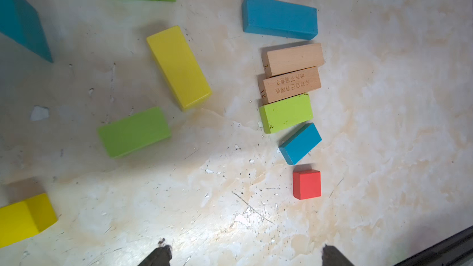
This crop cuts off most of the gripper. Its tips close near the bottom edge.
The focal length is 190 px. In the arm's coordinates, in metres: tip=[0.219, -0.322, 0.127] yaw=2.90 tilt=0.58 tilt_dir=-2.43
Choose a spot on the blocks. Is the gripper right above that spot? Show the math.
Blocks: pixel (286, 114)
Where the gripper would land: (204, 201)
Error right in the image ≈ 0.090 m
Error up in the image ≈ 0.088 m
Image right, in the arm's axes = (cos(yaw), sin(yaw)) = (cos(2.90), sin(2.90)) = (-0.971, 0.239)
Image up, in the arm's axes = (-sin(yaw), cos(yaw)) = (-0.239, -0.971)
Move = error right × image right + error up × image up = 0.090 × (-0.971, 0.239) + 0.088 × (-0.239, -0.971) = (-0.108, -0.064) m
Goal = tip + move = (0.219, -0.322) + (-0.108, -0.064) = (0.111, -0.386) m
Length of the move = √((-0.108)² + (-0.064)²) = 0.126 m
Lined up (within 0.02 m)? 0.126 ≥ 0.02, so no
